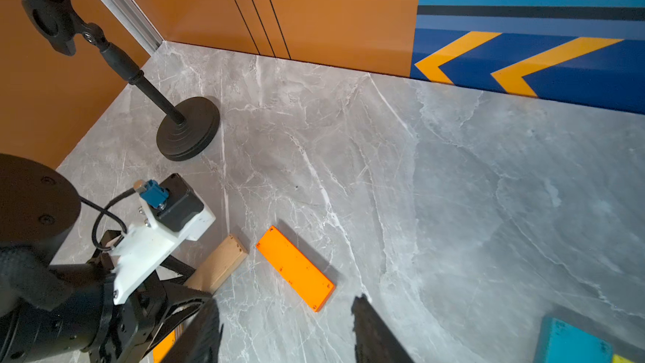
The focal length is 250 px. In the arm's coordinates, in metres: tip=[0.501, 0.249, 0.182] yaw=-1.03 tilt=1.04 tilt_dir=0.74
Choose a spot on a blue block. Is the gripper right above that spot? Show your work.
Blue block: pixel (574, 356)
Where the gripper would land: (344, 325)
Offset right in the picture ≈ 0.152 m
Offset up in the picture ≈ -0.018 m
Picture right, in the arm's axes = (cos(yaw), sin(yaw)) = (cos(-1.03), sin(-1.03)) = (0.515, -0.857)
Picture up, in the arm's axes = (-sin(yaw), cos(yaw)) = (0.857, 0.515)
Move = offset right × picture right + offset up × picture up = 0.152 × (0.515, -0.857) + (-0.018) × (0.857, 0.515) = (0.063, -0.140) m
Target = tip + move = (0.501, 0.249) + (0.063, -0.140) = (0.564, 0.109) m
Length of the move = √(0.063² + (-0.140)²) = 0.154 m
Lined up (within 0.02 m)? 0.154 ≥ 0.02, so no
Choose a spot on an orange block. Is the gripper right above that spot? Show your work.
Orange block: pixel (298, 270)
Where the gripper would land: (344, 325)
Offset right in the picture ≈ -0.038 m
Offset up in the picture ≈ 0.044 m
Picture right, in the arm's axes = (cos(yaw), sin(yaw)) = (cos(-1.03), sin(-1.03)) = (0.515, -0.857)
Picture up, in the arm's axes = (-sin(yaw), cos(yaw)) = (0.857, 0.515)
Move = offset right × picture right + offset up × picture up = -0.038 × (0.515, -0.857) + 0.044 × (0.857, 0.515) = (0.018, 0.055) m
Target = tip + move = (0.501, 0.249) + (0.018, 0.055) = (0.519, 0.304) m
Length of the move = √(0.018² + 0.055²) = 0.058 m
Lined up (within 0.02 m)? 0.058 ≥ 0.02, so no
